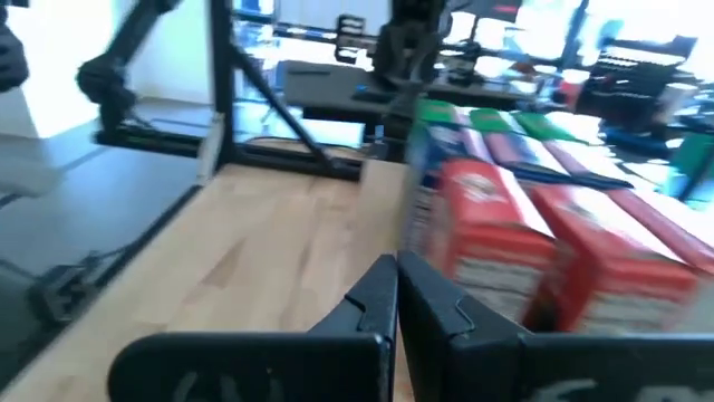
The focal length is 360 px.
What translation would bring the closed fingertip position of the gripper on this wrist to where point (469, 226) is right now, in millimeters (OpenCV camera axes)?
(33, -8, 42)

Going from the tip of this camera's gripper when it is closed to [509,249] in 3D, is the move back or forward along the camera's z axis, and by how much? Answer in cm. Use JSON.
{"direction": "forward", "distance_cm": 4.3}

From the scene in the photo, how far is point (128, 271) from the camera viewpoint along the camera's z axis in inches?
18.18

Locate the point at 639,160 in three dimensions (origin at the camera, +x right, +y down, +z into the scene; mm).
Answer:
(2542, -386, 3307)

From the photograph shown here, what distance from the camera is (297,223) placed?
613 millimetres

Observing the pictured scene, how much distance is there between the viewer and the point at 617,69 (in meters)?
2.427

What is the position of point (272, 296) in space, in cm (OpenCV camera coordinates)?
(-11.6, 12.0, 46.2)

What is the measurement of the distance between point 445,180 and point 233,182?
59.4 centimetres

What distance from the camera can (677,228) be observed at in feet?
0.555

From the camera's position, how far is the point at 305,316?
0.442 metres

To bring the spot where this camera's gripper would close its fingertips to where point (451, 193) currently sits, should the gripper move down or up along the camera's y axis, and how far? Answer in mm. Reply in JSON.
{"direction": "up", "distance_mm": 23}

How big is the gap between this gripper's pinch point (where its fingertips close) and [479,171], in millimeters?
109

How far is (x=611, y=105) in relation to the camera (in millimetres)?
2523

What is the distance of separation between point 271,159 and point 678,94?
9.545ft

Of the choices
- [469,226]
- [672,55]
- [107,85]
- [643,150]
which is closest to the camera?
[469,226]

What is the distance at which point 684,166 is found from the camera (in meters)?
2.999

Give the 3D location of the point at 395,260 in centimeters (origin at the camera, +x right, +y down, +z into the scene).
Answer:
(0.8, 1.5, 9.5)

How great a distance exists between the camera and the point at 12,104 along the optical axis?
2.177 m

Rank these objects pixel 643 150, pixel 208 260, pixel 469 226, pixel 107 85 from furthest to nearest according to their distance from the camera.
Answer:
1. pixel 643 150
2. pixel 107 85
3. pixel 208 260
4. pixel 469 226

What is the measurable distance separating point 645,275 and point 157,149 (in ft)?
2.803

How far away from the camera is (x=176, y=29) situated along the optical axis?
2.340 meters

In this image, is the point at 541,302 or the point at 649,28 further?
the point at 649,28

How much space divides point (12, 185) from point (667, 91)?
10.923ft

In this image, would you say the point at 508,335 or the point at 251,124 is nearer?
the point at 508,335

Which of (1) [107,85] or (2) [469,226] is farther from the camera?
(1) [107,85]

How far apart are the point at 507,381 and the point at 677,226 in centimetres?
18.7

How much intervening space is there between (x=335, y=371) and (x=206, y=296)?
0.463 m
